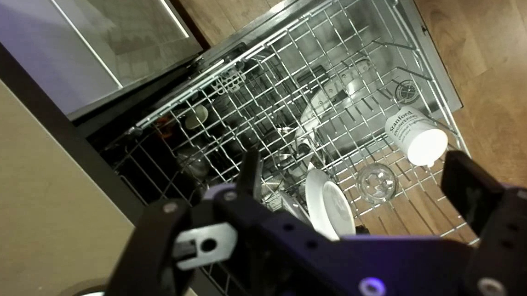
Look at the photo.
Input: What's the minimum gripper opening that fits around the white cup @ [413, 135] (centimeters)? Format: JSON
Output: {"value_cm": 8.2}
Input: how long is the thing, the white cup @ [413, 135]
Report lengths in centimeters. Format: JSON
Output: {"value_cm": 11.9}
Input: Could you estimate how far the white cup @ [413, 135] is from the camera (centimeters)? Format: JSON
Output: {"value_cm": 62.1}
